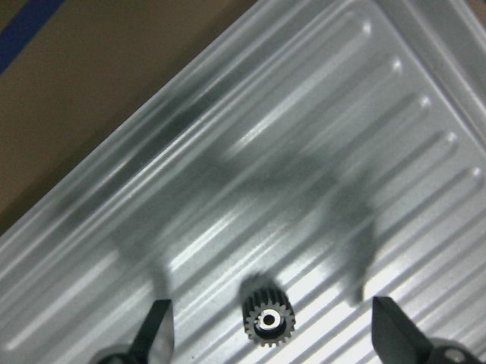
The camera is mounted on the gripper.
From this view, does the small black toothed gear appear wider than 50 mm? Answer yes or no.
no
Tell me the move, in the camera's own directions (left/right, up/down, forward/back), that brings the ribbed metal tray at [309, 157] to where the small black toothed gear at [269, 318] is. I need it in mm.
16 mm to the left, 66 mm down, 2 mm forward
